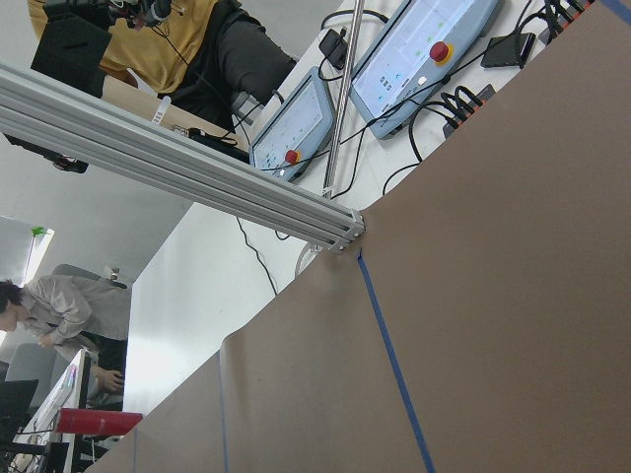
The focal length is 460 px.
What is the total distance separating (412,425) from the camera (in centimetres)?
49.9

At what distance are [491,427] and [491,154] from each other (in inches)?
11.40

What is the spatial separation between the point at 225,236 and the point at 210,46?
674 mm

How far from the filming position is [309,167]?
1011 mm

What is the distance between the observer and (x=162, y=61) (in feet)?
4.948

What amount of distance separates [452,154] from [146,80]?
1.317 m

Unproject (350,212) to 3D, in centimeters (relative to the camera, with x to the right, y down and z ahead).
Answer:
(4.7, -3.2, 63.8)

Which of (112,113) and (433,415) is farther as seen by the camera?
(433,415)

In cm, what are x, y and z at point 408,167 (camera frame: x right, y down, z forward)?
(14.4, -10.7, 71.4)

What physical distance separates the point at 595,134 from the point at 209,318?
98.2 cm

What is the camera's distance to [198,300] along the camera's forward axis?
4.173 feet

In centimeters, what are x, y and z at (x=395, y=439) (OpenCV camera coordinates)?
(8.9, 22.9, 51.1)

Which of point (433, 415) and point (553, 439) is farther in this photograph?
point (433, 415)

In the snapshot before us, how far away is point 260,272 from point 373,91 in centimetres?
47.0

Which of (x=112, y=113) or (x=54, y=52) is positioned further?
(x=54, y=52)

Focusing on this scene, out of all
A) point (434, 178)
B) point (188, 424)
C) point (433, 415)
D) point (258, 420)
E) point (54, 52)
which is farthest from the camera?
point (54, 52)

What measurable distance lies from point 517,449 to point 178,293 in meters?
1.154

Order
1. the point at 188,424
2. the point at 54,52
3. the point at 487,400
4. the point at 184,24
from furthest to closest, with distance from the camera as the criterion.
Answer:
the point at 184,24 → the point at 54,52 → the point at 188,424 → the point at 487,400

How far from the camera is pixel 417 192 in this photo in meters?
0.592

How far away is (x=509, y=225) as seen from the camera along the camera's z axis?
47.7cm

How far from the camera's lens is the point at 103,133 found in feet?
1.480

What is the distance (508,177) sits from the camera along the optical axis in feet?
1.617

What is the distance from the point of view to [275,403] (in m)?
0.700
